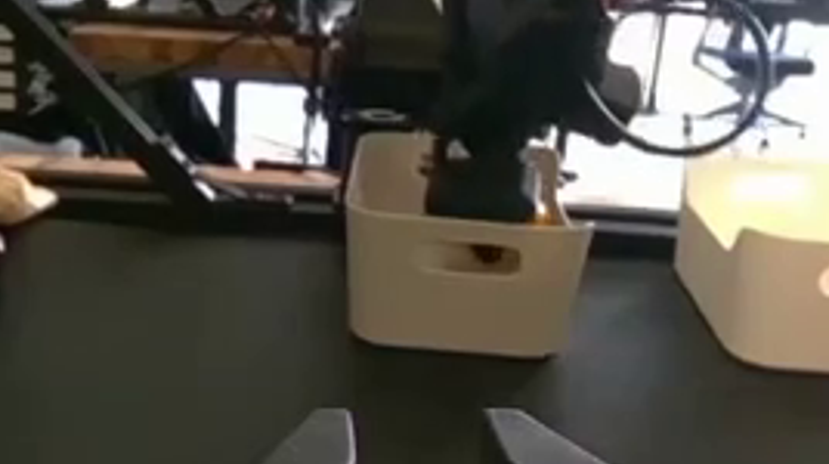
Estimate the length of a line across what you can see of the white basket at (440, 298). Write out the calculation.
Physical span ≈ 13.0 cm
Opposite edges: (346, 235), (586, 257)
Apparent span = √((586 - 346)² + (257 - 235)²) = 241 px
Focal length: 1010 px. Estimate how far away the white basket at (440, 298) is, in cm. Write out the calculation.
Depth = focal length · physical span / apparent span = 1010 · 13.0 / 241 = 54.5 cm
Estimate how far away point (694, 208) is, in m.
0.662
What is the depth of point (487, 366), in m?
0.562
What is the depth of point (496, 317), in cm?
55.8
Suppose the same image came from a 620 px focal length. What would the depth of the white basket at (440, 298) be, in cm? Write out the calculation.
Depth = focal length · physical span / apparent span = 620 · 13.0 / 241 = 33.4 cm
